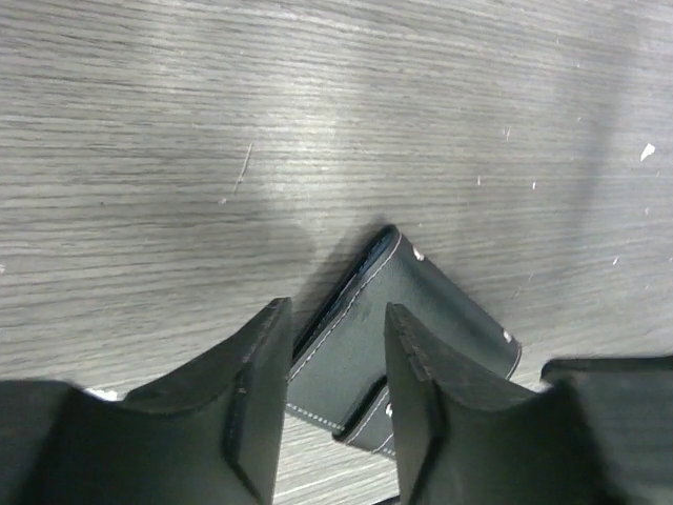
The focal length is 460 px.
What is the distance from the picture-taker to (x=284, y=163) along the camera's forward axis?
152mm

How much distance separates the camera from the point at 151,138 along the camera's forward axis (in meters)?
0.132

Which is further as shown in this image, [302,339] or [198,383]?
[302,339]

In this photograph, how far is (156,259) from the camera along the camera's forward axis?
14.5 cm

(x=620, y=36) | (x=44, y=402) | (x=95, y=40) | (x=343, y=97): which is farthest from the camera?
(x=620, y=36)

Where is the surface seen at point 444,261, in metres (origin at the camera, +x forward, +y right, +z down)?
(0.200, 0.048, 0.004)

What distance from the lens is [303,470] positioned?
208 millimetres

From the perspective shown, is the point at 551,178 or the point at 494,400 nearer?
the point at 494,400

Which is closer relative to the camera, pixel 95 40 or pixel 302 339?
pixel 95 40

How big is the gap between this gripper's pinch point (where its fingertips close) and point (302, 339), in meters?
0.034

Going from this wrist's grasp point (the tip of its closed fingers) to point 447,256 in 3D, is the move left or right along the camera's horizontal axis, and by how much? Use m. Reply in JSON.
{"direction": "right", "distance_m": 0.050}

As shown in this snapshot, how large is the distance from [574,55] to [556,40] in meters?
0.013

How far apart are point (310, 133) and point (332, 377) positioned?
0.093 m

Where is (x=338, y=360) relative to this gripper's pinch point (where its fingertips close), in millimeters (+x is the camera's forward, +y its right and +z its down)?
(27, 1, 23)

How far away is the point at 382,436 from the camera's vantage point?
198 mm

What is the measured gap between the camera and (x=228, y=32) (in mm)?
131

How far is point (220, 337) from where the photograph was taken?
0.541 feet

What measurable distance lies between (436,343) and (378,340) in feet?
0.259

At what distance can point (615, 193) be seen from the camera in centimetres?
23.8

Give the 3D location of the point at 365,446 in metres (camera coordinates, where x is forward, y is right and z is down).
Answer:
(0.197, 0.013, 0.085)

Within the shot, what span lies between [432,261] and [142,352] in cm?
12.0

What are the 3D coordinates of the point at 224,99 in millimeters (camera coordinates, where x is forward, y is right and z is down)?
(137, -34, -46)

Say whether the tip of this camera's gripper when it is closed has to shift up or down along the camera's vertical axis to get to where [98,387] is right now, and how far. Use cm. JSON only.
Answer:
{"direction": "down", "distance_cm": 2.6}

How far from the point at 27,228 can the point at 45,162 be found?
0.019 meters

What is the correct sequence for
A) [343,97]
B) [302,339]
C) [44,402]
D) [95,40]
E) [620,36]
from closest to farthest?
[44,402] < [95,40] < [343,97] < [302,339] < [620,36]

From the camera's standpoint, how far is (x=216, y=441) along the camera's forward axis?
62 millimetres

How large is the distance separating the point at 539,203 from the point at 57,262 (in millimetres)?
198
